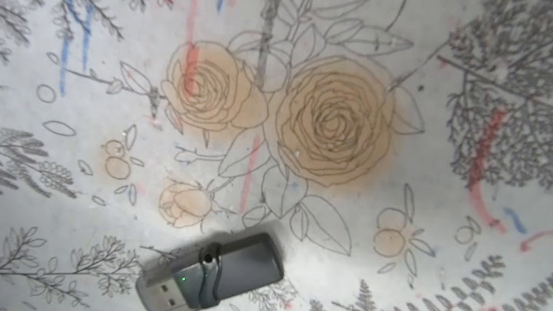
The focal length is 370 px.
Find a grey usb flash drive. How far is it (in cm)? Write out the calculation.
Pixel: (231, 268)
Edge pixels: (142, 301), (276, 249)
Size in pixels = sqrt((276 - 142)^2 + (301 - 249)^2) = 144 px
Physical size ≈ 5.4 cm
Distance from the camera = focal length * physical size / size in pixels = 370 * 5.4 / 144 = 13.9 cm
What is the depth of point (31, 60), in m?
0.121
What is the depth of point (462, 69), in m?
0.108
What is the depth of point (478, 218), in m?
0.122
